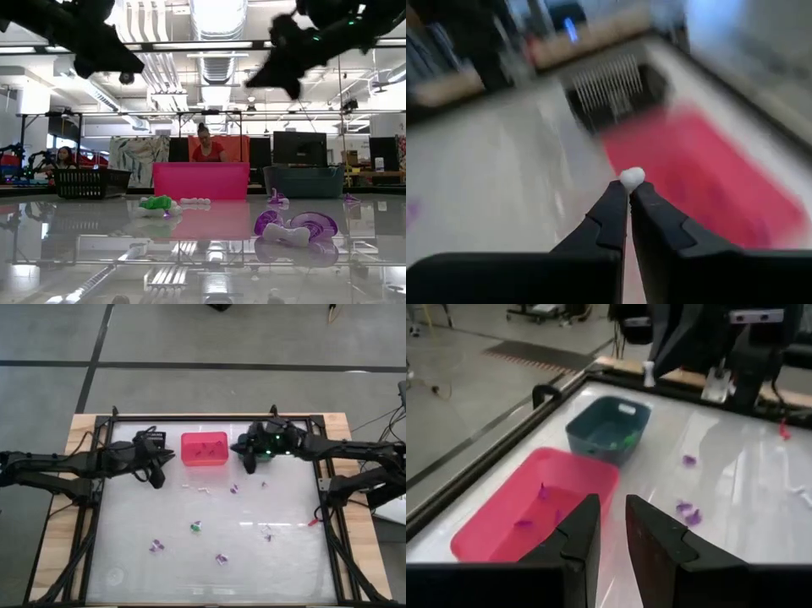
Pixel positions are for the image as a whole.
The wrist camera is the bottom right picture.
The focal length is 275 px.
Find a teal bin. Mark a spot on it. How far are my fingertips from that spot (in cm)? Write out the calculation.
Where the fingertips would meet: at (613, 506), depth ≈ 11.0 cm
Teal bin: at (608, 428), depth ≈ 53.0 cm
Forward = object depth − fingertip depth = 53.0 − 11.0 = 42.0 cm
Right of the fingertips ≈ 2.8 cm
Down from the fingertips ≈ -7.7 cm
Distance = √(forward² + right² + down²) = √(42.0² + 2.8² + (-7.7)²) = 42.8 cm
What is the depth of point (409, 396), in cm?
236.4
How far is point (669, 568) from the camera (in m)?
0.064
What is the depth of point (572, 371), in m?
2.784
